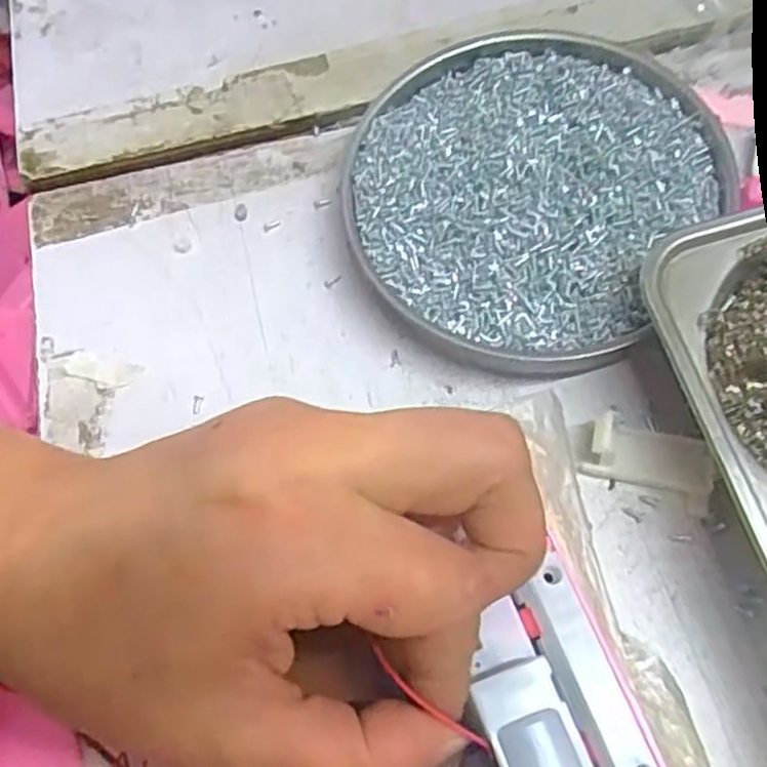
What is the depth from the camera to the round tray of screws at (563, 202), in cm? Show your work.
Opposite edges: (341, 202), (739, 202)
Real span across the line of sight ≈ 14.7 cm
Apparent span = 739 - 341 = 398 px
Focal length ≈ 800 px
Depth = focal length · real span / apparent span = 800 · 14.7 / 398 = 29.5 cm
